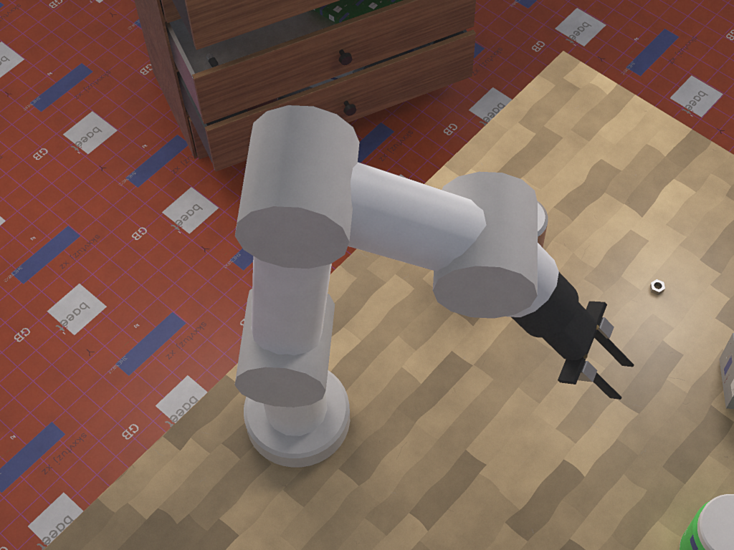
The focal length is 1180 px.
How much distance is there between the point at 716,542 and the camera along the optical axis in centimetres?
122.6

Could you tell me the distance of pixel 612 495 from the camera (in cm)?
135.4

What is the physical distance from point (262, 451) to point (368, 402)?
14.2 cm

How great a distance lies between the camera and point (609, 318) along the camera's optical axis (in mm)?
1473

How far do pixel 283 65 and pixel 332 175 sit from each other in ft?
4.644

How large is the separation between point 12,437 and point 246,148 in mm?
751

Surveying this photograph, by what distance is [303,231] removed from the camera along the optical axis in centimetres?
96.1

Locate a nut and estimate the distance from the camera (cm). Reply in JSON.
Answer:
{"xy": [656, 290], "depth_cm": 148.3}

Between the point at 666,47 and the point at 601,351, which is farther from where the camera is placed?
the point at 666,47

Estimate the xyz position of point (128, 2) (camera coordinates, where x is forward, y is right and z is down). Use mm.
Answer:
(2958, -595, -681)

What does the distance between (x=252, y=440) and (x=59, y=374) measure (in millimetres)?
1166

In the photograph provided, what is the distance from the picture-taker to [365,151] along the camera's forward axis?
2.704 m

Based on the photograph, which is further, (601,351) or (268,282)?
(601,351)

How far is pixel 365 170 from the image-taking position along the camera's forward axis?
3.293 feet

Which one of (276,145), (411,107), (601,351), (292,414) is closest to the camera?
(276,145)

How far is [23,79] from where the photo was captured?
2.835 m

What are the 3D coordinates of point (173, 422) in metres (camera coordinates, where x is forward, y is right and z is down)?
(2.364, -0.386, 0.294)

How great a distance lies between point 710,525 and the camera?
1236 millimetres
